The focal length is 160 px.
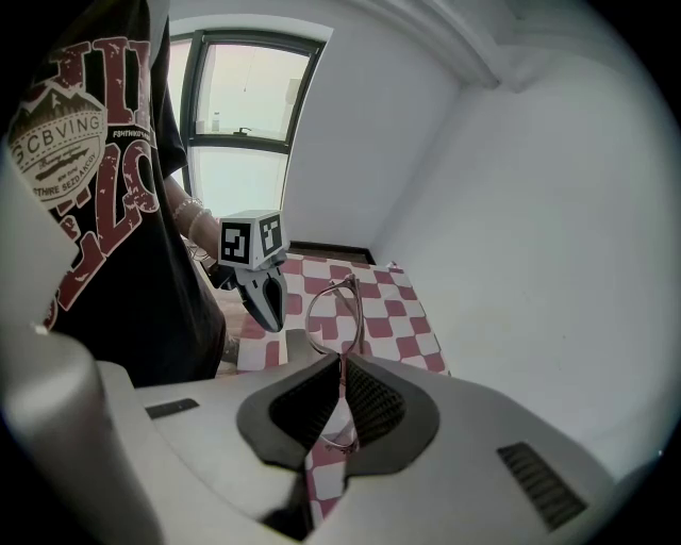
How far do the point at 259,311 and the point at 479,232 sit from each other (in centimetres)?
115.8

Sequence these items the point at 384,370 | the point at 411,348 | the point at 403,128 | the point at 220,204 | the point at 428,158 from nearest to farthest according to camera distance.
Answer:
the point at 384,370
the point at 411,348
the point at 403,128
the point at 428,158
the point at 220,204

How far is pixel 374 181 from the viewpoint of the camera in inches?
49.49

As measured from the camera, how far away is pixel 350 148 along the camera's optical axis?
3.308ft

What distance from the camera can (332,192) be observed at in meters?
1.257

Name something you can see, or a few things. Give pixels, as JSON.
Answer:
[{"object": "glasses", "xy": [333, 311]}]

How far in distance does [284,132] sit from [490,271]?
5.868 feet

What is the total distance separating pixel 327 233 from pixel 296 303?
125.5 centimetres

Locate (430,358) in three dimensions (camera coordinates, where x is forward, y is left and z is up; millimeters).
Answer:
(446, -283, -277)

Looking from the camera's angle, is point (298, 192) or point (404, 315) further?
point (298, 192)

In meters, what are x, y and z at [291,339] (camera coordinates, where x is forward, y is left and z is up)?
(0.342, 0.118, -0.152)

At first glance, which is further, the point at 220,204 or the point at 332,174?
the point at 220,204

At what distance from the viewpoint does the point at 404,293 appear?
1.991 ft

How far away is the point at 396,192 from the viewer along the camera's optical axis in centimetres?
138.0

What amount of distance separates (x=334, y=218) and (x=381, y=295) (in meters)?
1.107

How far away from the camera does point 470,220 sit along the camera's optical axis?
0.840m

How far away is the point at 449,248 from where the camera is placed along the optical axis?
99.3cm

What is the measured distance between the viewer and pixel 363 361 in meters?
0.094
